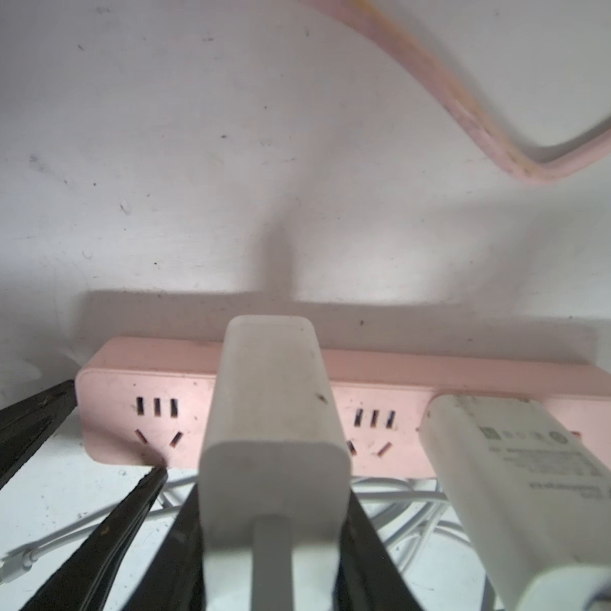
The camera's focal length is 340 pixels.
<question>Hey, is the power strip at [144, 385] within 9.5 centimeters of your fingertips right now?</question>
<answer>yes</answer>
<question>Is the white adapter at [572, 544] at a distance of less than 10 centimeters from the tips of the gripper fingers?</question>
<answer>yes</answer>
